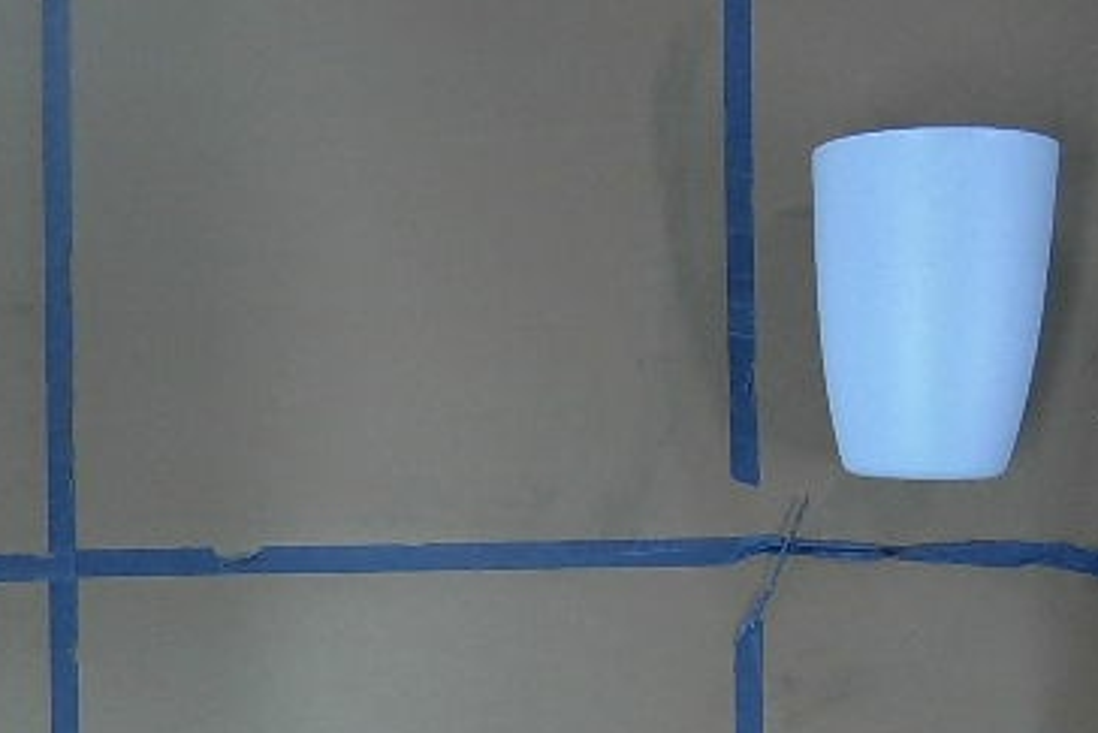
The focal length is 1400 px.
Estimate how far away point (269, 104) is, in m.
0.500
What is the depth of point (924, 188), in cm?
42.9
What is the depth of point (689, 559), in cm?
50.2
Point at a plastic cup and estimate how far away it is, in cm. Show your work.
Pixel: (930, 218)
Edges: (935, 128), (935, 478)
Size in the image = 478 − 128 = 350 px
True size ≈ 10.7 cm
Depth = focal length × true size / size in the image = 1400 × 10.7 / 350 = 42.8 cm
